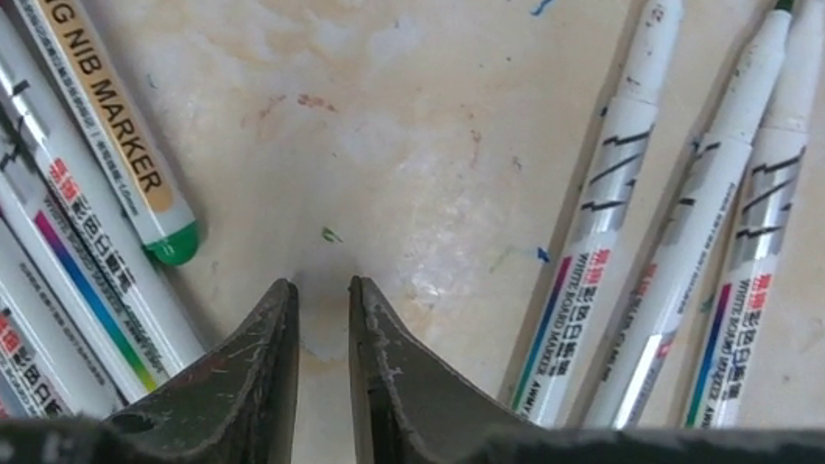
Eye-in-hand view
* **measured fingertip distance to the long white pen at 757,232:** 3.8 in
